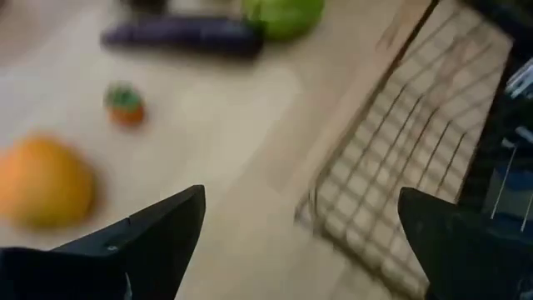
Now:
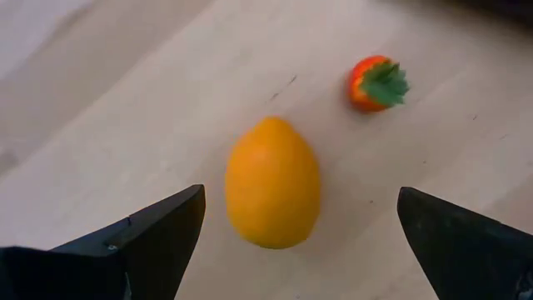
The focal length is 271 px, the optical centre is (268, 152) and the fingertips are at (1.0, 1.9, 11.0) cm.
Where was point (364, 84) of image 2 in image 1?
[108, 104]
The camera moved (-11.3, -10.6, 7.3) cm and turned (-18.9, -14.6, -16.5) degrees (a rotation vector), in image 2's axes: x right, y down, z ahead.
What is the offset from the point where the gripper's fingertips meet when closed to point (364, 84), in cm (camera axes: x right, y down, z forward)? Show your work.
Same point in image 1: (108, 104)
Lens distortion: small
Corrected for the turn = (108, 104) rotated by (18.9, 14.6, 16.5) degrees = (208, -23)
Disparity in x = 208 - 364 = -156 px
Pixels from centre = 208 - 268 = -60 px
Depth = (focal length × move right - pixels from centre × move ahead) / disparity = (271 × (-11.3) - (-60) × 7.3) / (-156) = (-3062.3 - (-438)) / (-156) = -2624.3 / (-156) = 16.8 cm
Right of the camera = (x - centre x) × depth / focal length = (364 - 268) × 16.8 / 271 = 6.0 cm
Down from the camera = (y - centre y) × depth / focal length = (84 - 152) × 16.8 / 271 = -4.2 cm
Offset = (right, down, depth) - fingertips = (6.0, -4.2, 16.8) - (1.0, 1.9, 11.0) = (5.0, -6.1, 5.8) cm
Would the fingertips close on that exact spot? no
